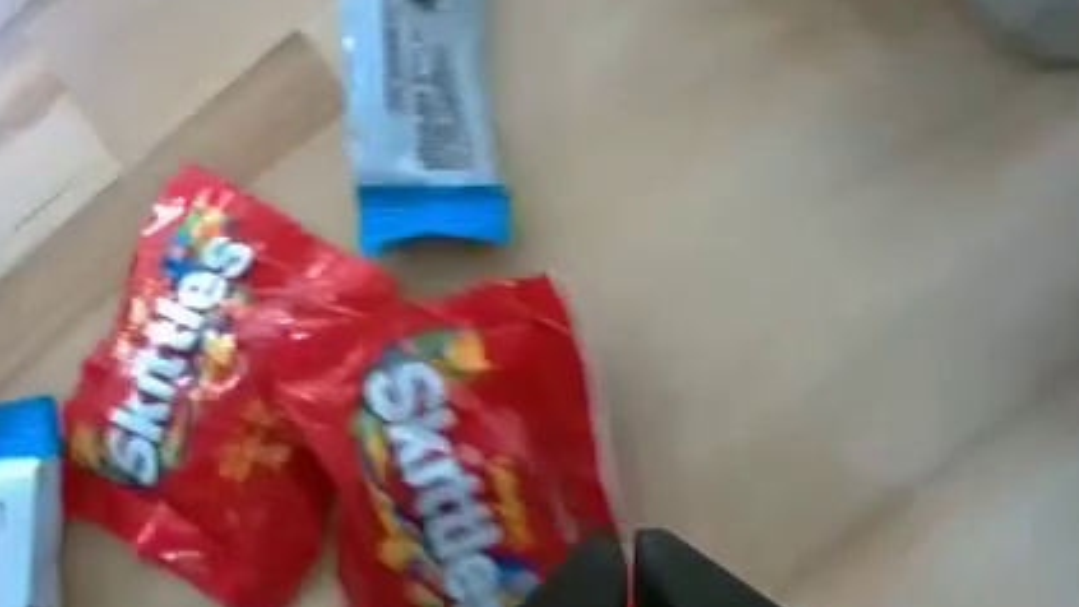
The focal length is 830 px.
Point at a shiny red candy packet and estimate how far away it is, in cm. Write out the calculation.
Location: (192, 473)
Edge pixels: (155, 562), (302, 228)
Size in pixels = sqrt((302 - 155)^2 + (562 - 228)^2) = 365 px
True size: about 7.9 cm
Distance = focal length * true size / size in pixels = 830 * 7.9 / 365 = 18.0 cm
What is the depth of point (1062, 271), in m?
0.167
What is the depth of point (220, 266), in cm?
17.9
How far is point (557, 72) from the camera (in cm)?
17.9
